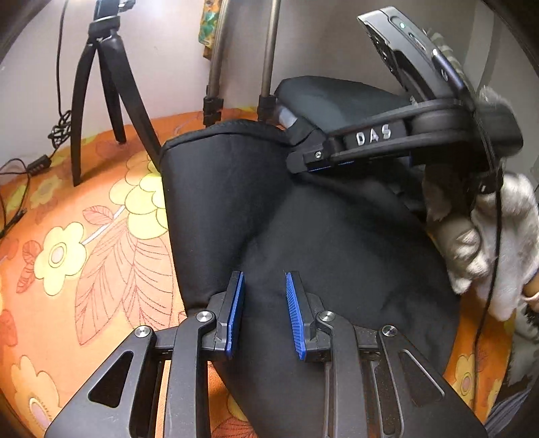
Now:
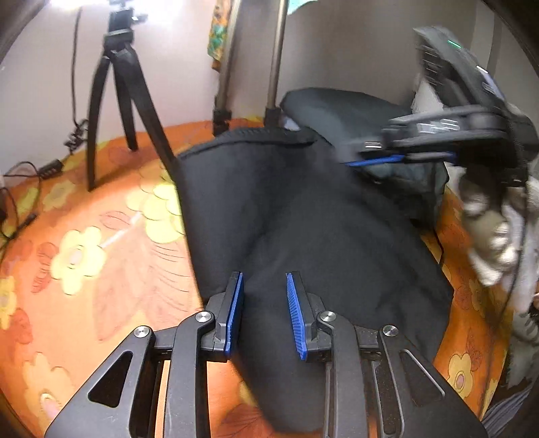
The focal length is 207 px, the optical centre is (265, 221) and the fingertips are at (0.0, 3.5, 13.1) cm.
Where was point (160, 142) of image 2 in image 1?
[146, 132]
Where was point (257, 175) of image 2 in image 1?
[248, 168]
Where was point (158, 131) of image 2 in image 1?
[145, 121]
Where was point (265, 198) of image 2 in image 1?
[258, 192]
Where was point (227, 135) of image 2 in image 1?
[217, 126]
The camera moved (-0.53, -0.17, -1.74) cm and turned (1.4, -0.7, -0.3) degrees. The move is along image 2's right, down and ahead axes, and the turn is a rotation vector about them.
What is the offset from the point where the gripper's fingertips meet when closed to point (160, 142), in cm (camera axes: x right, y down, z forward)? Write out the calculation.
In image 1: (146, 132)
Lens distortion: too large to triangulate
Estimated depth ≈ 17.5 cm
Right of the camera ≈ -10.4 cm
Down from the camera ≈ -7.8 cm
Offset = (right, down, depth) - fingertips = (-10.4, -7.8, 17.5) - (0.0, 3.5, 13.1) = (-10.4, -11.3, 4.4) cm
Would the fingertips close on that exact spot? no
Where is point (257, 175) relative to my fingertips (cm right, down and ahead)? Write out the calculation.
In image 1: (248, 168)
Lens distortion: small
Corrected for the turn = (248, 168) rotated by (-1.4, 0.7, 0.3) degrees = (251, 173)
Shift in x = 251 - 257 = -6 px, too small to triangulate
Estimated depth ≈ 17.0 cm
Right of the camera = (x - centre x) * depth / focal length = (257 - 265) * 17.0 / 207 = -0.7 cm
Down from the camera = (y - centre y) * depth / focal length = (175 - 221) * 17.0 / 207 = -3.8 cm
Offset = (right, down, depth) - fingertips = (-0.7, -3.8, 17.0) - (0.0, 3.5, 13.1) = (-0.7, -7.3, 3.9) cm
Would the fingertips close on that exact spot? no
